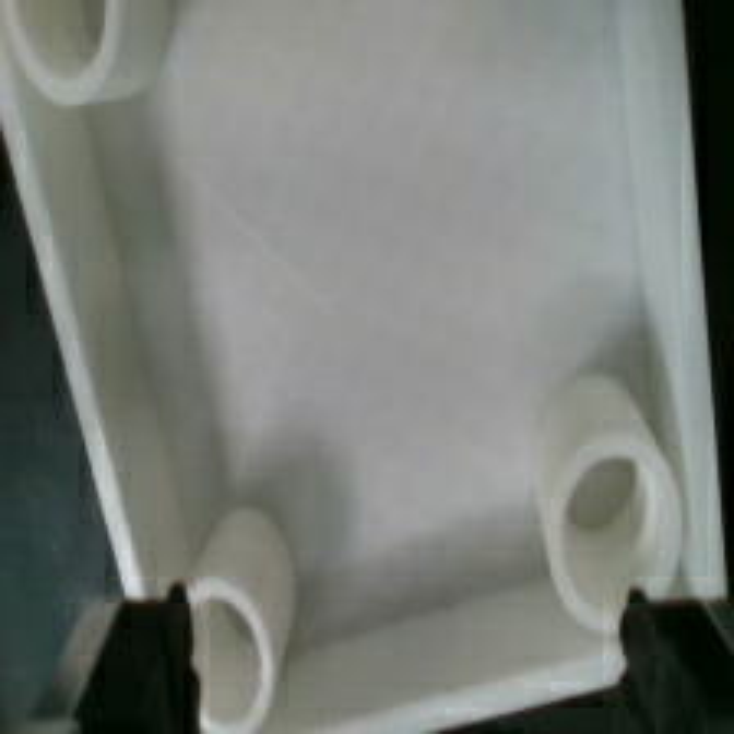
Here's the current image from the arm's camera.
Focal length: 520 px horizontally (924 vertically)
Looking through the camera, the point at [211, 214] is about 159 mm away.
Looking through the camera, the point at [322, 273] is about 157 mm away.
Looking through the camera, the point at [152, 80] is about 154 mm away.
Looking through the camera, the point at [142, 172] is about 159 mm away.
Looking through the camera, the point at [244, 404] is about 168 mm away.
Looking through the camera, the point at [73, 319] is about 142 mm away.
